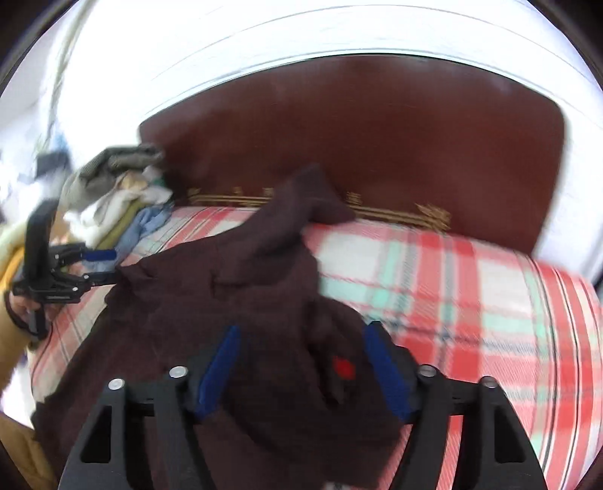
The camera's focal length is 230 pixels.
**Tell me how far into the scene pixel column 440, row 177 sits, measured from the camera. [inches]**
~9 in.

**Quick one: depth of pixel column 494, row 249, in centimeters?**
~21 cm.

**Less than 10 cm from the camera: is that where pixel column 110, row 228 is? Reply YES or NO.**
NO.

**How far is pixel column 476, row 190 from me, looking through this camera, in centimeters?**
~22 cm.

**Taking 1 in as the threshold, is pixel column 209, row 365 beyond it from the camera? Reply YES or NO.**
YES.

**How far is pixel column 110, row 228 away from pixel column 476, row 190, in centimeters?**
~58 cm.

